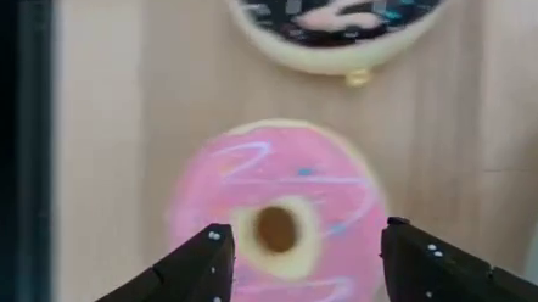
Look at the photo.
Prompt: After the gripper moves 2 inches in its pointing direction, are the fingertips short of the point level with the pink sprinkled donut? Answer yes or no.
Response: no

Prompt: Is the miss distance between the gripper's straight path and the pink sprinkled donut at most 0.3 inches? Answer yes or no.
Response: no

